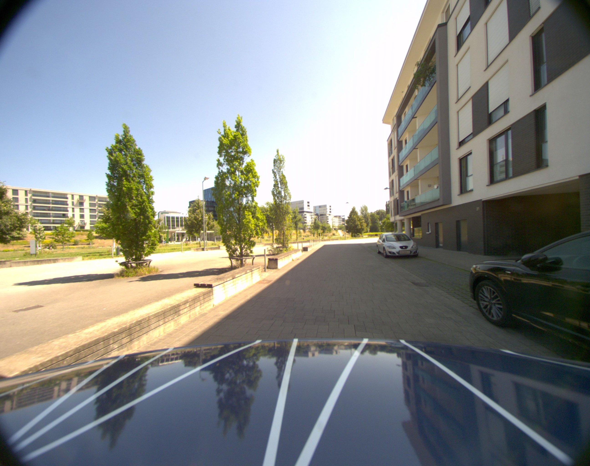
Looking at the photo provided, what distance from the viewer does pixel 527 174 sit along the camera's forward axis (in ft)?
26.8

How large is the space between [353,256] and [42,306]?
13.9 metres

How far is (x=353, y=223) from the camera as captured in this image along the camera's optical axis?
171 ft

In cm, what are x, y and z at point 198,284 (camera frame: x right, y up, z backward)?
(-360, -181, -765)

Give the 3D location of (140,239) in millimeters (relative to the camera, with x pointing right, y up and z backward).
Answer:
(-7032, -193, -9336)

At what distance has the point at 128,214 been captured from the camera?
8895 mm

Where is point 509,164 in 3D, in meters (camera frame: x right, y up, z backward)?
(9.52, 3.16, -9.25)

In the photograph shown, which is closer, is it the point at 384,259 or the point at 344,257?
the point at 384,259

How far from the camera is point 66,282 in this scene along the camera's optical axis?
360 inches

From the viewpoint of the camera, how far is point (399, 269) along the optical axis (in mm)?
9244

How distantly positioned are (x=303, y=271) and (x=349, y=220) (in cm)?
4538

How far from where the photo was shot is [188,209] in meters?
30.7

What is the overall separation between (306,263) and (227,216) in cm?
522

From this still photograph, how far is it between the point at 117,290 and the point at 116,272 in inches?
199

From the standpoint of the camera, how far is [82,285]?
335 inches

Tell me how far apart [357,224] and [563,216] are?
139 feet

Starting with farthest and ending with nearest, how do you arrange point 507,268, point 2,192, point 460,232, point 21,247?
point 21,247 > point 2,192 > point 460,232 > point 507,268

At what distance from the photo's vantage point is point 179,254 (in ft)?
66.1

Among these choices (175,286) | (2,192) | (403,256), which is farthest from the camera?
(2,192)

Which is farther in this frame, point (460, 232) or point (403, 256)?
point (460, 232)

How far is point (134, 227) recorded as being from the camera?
9729 mm

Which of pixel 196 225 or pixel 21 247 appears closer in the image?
pixel 196 225

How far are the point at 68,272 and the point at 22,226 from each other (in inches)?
335
